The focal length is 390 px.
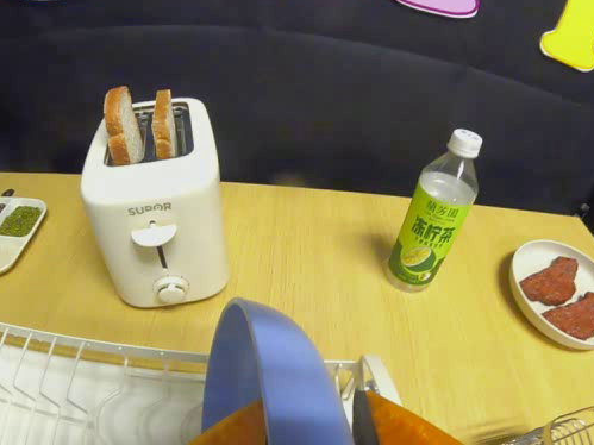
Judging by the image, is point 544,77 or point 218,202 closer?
point 218,202

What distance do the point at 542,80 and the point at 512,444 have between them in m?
0.64

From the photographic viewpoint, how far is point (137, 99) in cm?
50.7

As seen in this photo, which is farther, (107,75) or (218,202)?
(107,75)

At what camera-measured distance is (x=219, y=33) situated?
0.46m

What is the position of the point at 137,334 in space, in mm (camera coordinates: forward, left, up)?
(345, 158, -123)

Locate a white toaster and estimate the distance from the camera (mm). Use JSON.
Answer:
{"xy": [156, 226], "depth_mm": 297}

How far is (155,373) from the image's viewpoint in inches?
12.24

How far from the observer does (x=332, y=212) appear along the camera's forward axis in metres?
0.54

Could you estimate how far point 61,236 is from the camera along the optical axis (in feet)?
1.44

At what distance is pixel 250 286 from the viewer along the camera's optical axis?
41.7 centimetres

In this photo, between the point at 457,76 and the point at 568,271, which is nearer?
the point at 568,271

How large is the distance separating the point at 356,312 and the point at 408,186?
0.35 meters

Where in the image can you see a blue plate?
(291, 417)

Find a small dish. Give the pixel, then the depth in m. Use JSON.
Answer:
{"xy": [568, 293], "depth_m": 0.420}

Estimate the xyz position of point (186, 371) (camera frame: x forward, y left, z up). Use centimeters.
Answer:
(31.8, 10.2, -15.2)

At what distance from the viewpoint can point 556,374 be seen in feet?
1.11

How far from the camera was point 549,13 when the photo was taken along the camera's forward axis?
0.45 metres

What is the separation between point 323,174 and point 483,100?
306 millimetres

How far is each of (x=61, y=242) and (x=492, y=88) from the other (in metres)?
0.68

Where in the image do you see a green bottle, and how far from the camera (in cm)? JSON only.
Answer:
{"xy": [433, 214], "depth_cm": 35.6}
